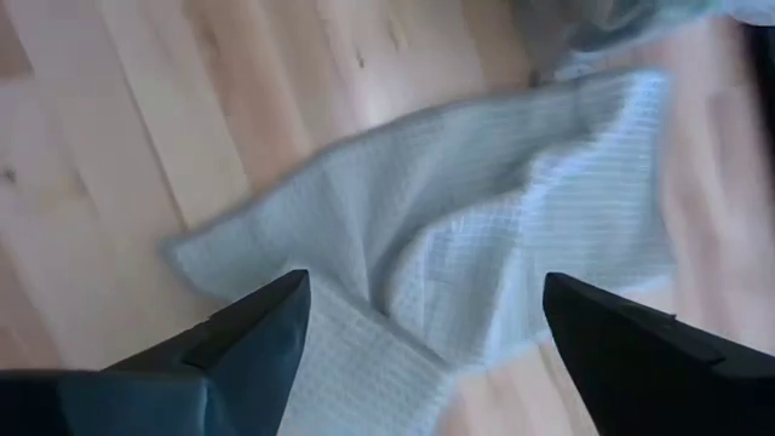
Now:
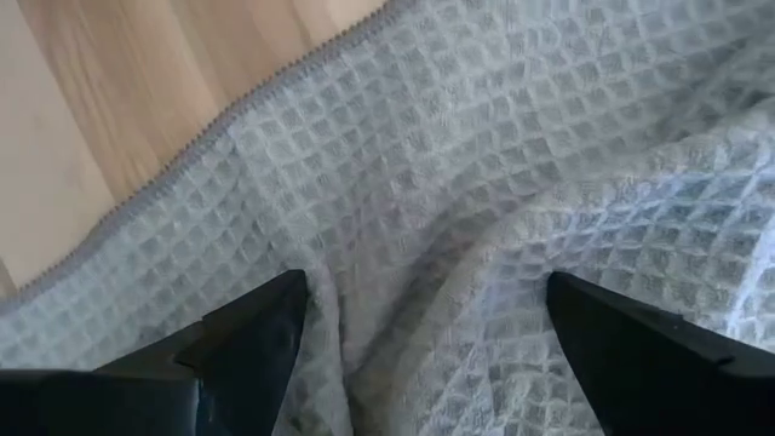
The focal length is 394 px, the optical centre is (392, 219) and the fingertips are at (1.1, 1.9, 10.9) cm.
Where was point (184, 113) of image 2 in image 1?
[291, 146]
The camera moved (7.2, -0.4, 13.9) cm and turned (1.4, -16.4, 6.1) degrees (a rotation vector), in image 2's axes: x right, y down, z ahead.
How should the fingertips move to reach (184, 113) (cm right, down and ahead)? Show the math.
Same point in image 1: (291, 146)
Lens distortion: small
Corrected for the turn = (291, 146) rotated by (-1.4, 16.4, -6.1) degrees = (400, 163)
Disparity in x = 400 - 184 = 216 px
Pixels from centre = 400 - 392 = 8 px
Depth = (focal length × move right - pixels from centre × move ahead) / disparity = (394 × 7.2 - 8 × 13.9) / 216 = (2836.8 - 111.2) / 216 = 2725.6 / 216 = 12.6 cm
Right of the camera = (x - centre x) × depth / focal length = (184 - 392) × 12.6 / 394 = -6.7 cm
Down from the camera = (y - centre y) × depth / focal length = (113 - 219) × 12.6 / 394 = -3.4 cm
From the fingertips = (right, down, depth) - fingertips = (-6.7, -3.4, 12.6) - (1.1, 1.9, 10.9) = (-7.8, -5.3, 1.7) cm
If I closed now, would that point be between the fingertips? no
